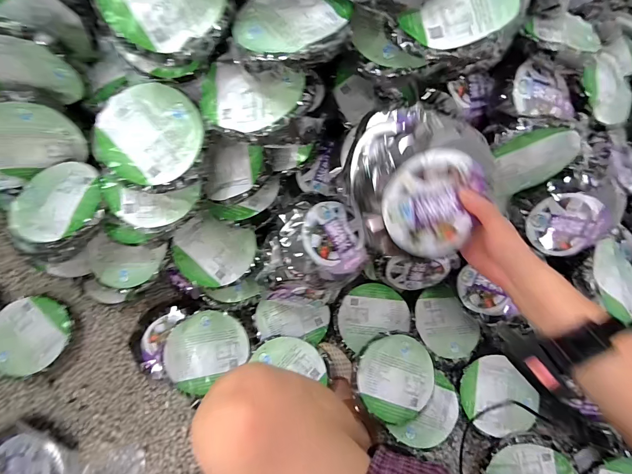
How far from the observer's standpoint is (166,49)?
1.442 feet

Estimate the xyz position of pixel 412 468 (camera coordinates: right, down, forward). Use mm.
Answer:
(106, 255, 370)

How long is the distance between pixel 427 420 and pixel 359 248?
15.08 inches

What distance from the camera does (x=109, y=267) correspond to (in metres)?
0.630

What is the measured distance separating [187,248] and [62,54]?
358 mm

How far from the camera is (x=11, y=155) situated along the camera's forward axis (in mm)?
583

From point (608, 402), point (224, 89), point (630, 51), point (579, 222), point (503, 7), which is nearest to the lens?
point (608, 402)

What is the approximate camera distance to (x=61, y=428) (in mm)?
684

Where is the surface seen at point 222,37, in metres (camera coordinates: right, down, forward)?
(-0.123, -0.262, 0.443)

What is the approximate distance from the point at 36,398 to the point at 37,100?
59.7 cm

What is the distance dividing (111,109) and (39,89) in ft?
0.570

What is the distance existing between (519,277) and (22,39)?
0.738 meters

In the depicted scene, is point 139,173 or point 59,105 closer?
point 139,173

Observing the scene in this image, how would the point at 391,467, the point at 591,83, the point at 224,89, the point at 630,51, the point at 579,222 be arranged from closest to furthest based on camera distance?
1. the point at 391,467
2. the point at 224,89
3. the point at 579,222
4. the point at 591,83
5. the point at 630,51

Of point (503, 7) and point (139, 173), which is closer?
point (503, 7)

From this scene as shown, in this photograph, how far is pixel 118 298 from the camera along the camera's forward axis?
0.726 m

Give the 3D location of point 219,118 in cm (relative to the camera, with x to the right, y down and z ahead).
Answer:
(-13.3, -16.4, 46.5)

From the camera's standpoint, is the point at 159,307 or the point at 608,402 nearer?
the point at 608,402

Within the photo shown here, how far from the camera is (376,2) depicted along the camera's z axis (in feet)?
1.289

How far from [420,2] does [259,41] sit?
0.197 metres

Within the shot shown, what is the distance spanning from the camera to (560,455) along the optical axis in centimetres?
61.1

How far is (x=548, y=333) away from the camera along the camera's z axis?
35.9cm

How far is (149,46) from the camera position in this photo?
43.4 centimetres
